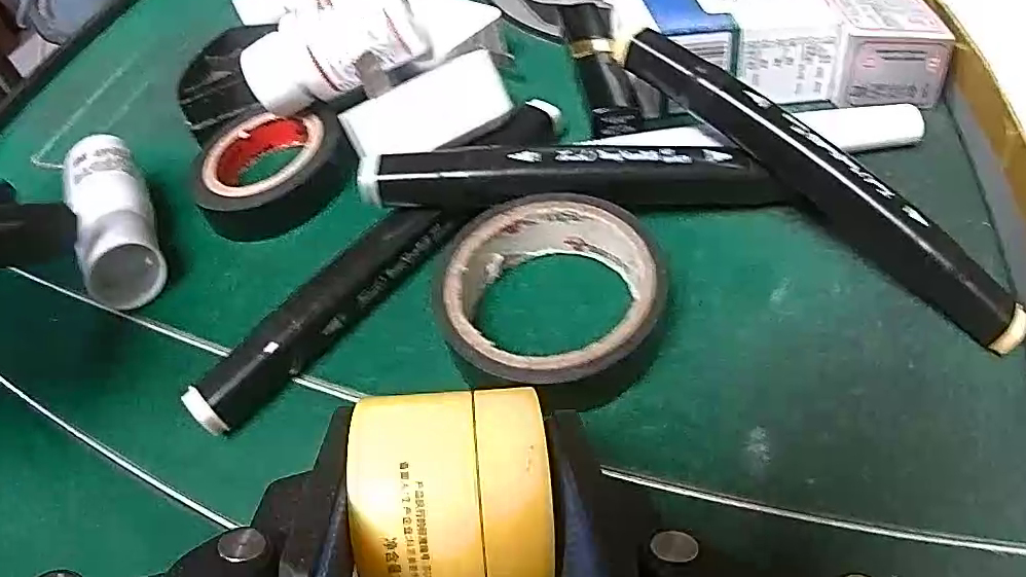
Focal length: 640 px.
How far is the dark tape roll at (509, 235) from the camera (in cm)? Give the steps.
Real size ≈ 5.8 cm
Edge pixels: (446, 259), (658, 332)
Apparent size = sqrt((658 - 446)^2 + (332 - 259)^2) = 224 px
Distance = focal length * real size / apparent size = 640 * 5.8 / 224 = 16.6 cm
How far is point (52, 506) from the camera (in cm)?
16.4
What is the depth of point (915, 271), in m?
0.139
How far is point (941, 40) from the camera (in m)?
0.165
